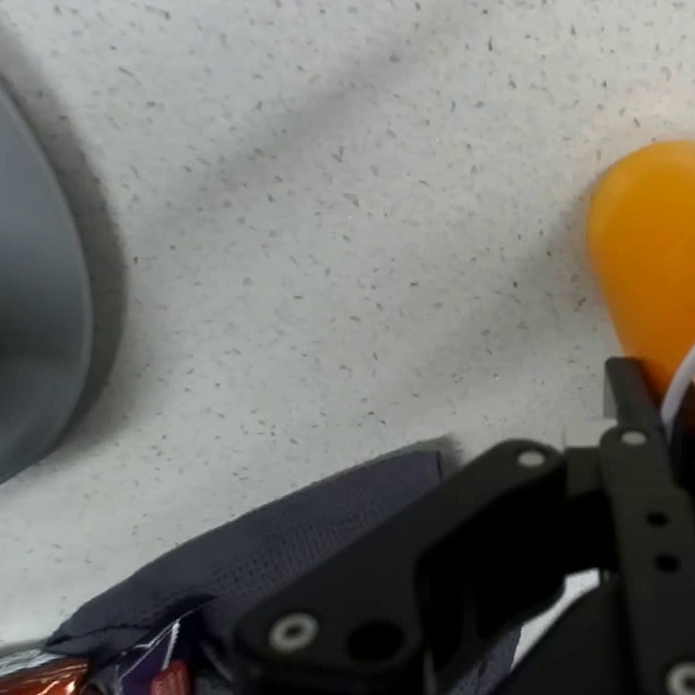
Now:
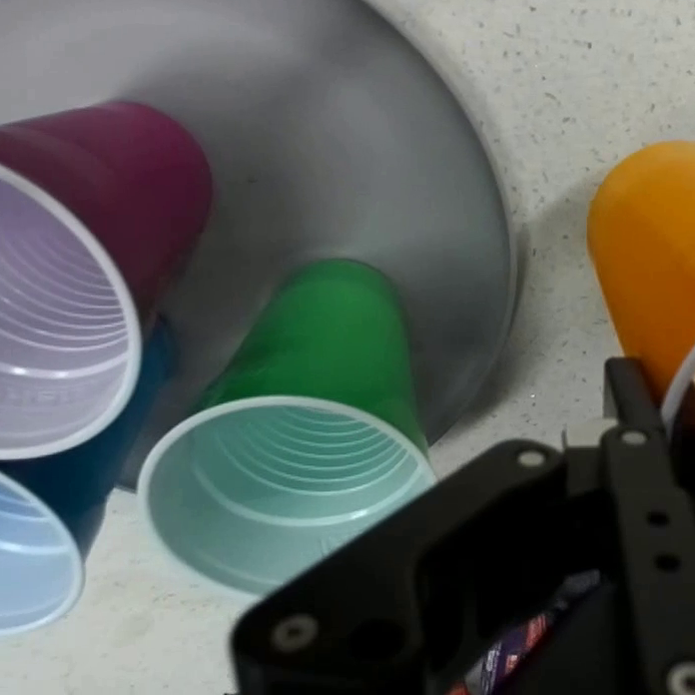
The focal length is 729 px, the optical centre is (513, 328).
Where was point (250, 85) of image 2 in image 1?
out of view
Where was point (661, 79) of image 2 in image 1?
[266, 71]
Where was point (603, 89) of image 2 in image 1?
[193, 73]
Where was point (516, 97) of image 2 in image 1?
[80, 66]
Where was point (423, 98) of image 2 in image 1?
out of view
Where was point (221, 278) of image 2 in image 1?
out of view
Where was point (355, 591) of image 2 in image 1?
on the gripper
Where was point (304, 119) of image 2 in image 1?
out of view
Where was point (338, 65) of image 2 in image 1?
out of view
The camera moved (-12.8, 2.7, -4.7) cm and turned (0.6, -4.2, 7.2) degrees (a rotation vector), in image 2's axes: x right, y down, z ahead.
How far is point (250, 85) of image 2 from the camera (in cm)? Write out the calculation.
In image 1: out of view, so can't triangulate
Depth ≈ 27.4 cm
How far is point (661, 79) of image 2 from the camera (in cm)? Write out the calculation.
In image 1: (266, 71)
Lens distortion: small
Without the rotation = (266, 71) rotated by (-0.6, 4.2, -7.2) degrees = (296, 114)
Parallax in x = 296 − 661 = -365 px
Pixels from centre = 296 − 513 = -217 px
Depth = (focal length × move right − pixels from centre × move ahead) / parallax = (729 × (-12.8) − (-217) × (-4.7)) / (-365) = (-9331.2 − 1019.9) / (-365) = -10351.1 / (-365) = 28.4 cm
